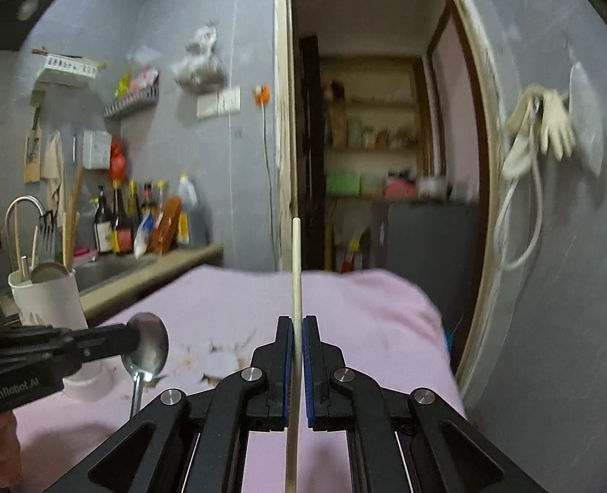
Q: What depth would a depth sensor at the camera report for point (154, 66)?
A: Approximately 77.9 cm
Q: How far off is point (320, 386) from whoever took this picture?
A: Approximately 7.4 cm
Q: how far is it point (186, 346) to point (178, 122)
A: Approximately 85.8 cm
